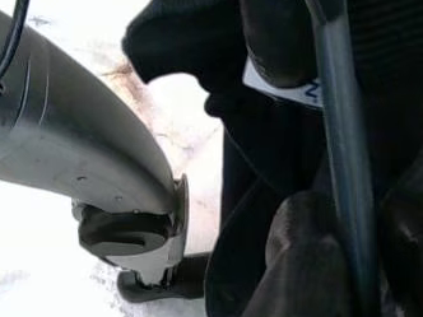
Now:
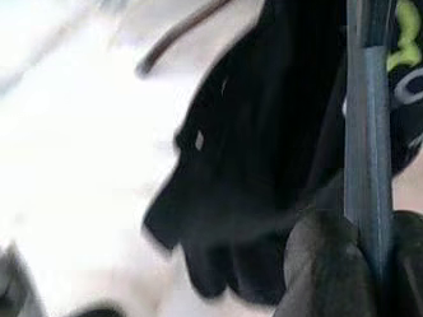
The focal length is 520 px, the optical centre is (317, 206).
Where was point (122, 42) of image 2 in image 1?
hidden
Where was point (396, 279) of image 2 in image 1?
on the gripper
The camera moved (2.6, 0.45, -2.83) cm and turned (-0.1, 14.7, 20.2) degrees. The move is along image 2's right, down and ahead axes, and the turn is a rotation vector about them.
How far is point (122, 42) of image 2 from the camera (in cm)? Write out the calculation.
Match in image 1: hidden, so can't triangulate
Depth: about 102.3 cm
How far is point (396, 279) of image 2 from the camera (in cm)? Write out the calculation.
Match in image 1: it moves with the camera, so can't triangulate
Depth: about 7.4 cm
